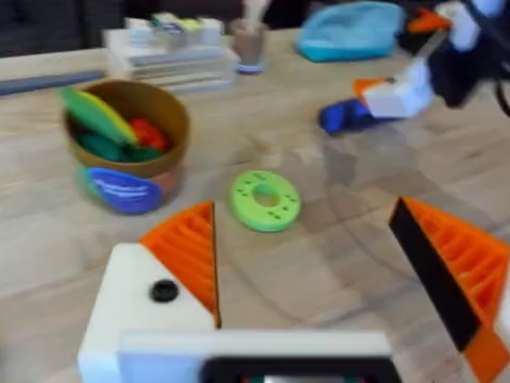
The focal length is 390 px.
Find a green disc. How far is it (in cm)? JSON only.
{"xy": [265, 201], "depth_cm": 50.2}
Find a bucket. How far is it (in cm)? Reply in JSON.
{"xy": [133, 186], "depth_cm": 40.9}
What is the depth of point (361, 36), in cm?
75.4
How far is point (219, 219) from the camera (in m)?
0.479
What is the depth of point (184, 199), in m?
0.490
